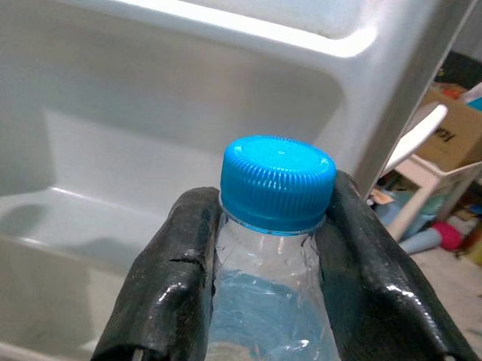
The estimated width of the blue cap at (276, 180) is 2.7 cm.
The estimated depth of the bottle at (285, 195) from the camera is 6.8 cm.
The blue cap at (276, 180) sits 6.7 cm from the camera.
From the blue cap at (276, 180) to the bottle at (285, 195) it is 0.4 cm.
